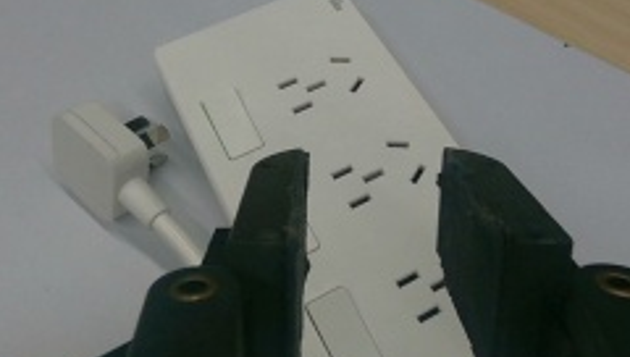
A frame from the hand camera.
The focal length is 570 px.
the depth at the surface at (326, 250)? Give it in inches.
7.4
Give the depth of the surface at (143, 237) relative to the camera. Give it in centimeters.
22.0
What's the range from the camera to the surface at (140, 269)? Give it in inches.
8.4
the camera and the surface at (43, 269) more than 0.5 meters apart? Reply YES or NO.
NO
